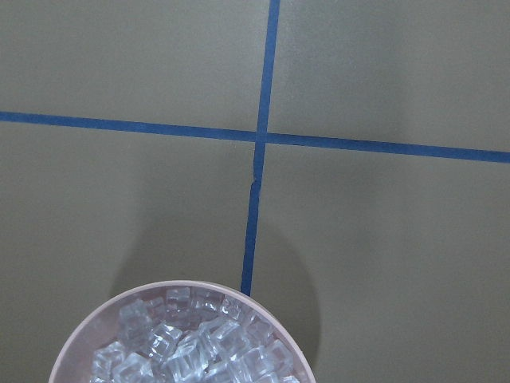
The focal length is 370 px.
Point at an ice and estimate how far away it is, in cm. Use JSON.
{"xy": [135, 367], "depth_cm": 30.4}
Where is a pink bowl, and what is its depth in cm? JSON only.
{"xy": [96, 330], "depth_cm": 28.9}
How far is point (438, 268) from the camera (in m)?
0.343
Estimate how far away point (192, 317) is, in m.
0.305
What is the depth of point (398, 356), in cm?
34.3
